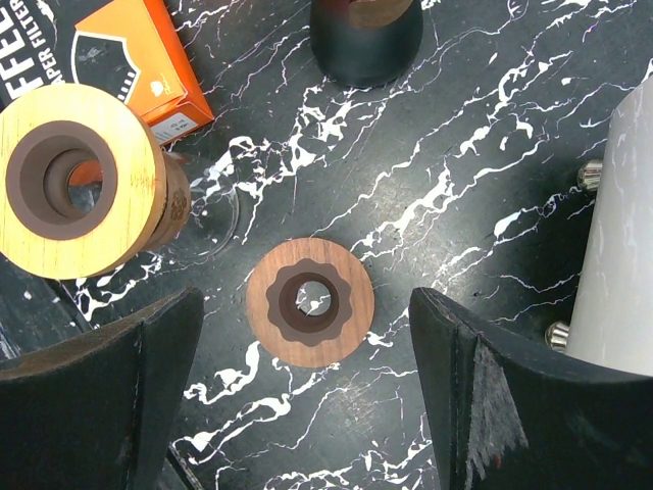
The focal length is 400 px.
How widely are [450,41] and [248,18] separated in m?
0.171

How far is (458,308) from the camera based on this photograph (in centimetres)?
11.7

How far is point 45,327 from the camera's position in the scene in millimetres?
363

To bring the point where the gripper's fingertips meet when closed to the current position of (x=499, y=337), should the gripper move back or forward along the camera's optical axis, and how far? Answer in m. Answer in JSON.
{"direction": "back", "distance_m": 0.056}

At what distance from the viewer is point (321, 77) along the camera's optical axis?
33.4cm

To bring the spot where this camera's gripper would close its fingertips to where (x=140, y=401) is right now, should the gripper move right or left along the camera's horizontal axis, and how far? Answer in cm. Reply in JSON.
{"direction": "left", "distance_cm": 3.7}

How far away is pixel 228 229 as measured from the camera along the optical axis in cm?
34.3

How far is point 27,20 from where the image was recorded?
0.300m

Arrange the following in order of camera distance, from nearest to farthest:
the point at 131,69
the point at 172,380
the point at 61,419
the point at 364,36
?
the point at 61,419 → the point at 172,380 → the point at 364,36 → the point at 131,69

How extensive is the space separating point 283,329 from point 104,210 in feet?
0.518

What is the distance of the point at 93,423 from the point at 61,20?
339 mm

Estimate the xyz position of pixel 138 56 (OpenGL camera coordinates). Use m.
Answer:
(-0.139, 0.141, -0.292)

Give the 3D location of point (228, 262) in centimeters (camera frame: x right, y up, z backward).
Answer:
(-8.5, -1.2, -34.3)

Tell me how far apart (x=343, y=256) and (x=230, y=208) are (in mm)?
109

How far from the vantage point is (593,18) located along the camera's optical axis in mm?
312

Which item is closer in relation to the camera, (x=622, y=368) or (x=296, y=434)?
(x=622, y=368)

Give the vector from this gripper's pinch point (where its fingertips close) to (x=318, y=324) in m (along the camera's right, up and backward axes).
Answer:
(0.001, -0.043, -0.168)

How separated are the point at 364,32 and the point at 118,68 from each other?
0.597 ft

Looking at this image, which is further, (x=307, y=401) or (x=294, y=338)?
(x=307, y=401)

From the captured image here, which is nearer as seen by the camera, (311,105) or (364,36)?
(364,36)

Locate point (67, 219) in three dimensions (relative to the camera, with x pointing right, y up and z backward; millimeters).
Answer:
(-136, 15, -208)

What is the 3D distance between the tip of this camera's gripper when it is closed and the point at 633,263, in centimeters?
15.6

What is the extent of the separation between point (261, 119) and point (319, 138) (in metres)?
0.052

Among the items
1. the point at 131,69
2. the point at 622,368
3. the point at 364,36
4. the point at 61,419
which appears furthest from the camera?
the point at 131,69

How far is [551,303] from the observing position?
316 millimetres

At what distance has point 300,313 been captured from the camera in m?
0.331

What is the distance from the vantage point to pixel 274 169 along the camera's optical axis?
33.8 centimetres
